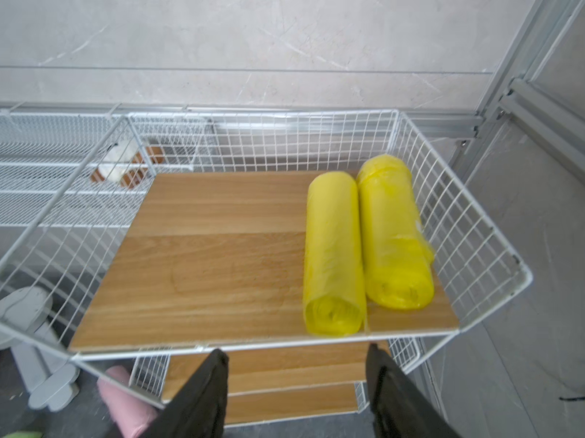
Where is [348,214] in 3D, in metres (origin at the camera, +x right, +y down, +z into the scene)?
(0.046, -0.004, 0.198)

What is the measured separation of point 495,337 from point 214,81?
580 millimetres

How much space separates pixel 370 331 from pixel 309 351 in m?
0.17

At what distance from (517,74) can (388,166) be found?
0.889 feet

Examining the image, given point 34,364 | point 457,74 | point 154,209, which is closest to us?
point 154,209

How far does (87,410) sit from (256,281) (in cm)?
54.6

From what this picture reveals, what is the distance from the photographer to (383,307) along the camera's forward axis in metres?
0.20

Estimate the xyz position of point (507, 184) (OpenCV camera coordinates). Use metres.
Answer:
(0.329, -0.050, 0.362)

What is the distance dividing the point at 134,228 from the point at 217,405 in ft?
0.71

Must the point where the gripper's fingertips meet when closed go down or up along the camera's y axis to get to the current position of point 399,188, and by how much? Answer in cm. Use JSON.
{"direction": "up", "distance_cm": 7.5}

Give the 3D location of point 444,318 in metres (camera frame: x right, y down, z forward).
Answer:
(0.120, 0.074, 0.189)

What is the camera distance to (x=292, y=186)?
0.953 feet

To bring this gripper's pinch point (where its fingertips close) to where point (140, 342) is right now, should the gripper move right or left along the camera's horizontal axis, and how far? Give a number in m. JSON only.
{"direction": "left", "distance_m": 0.112}

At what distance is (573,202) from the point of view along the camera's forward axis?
0.28m

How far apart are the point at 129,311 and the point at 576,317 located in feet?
1.52

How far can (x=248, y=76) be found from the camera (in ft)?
1.19

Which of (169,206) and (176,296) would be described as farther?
(169,206)

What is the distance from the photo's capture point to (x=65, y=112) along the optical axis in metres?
0.38

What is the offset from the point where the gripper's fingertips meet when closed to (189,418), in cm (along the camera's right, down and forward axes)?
(-3.1, -0.2, -2.9)

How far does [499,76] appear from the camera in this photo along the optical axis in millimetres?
341

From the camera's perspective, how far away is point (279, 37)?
0.33 meters

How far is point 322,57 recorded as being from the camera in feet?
1.12

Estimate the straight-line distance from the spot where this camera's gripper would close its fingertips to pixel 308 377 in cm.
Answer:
25.0

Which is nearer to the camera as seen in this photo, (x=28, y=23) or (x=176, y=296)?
(x=176, y=296)

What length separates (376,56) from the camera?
340 millimetres

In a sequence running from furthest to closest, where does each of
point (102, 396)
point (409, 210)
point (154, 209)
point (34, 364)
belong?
point (34, 364)
point (102, 396)
point (154, 209)
point (409, 210)
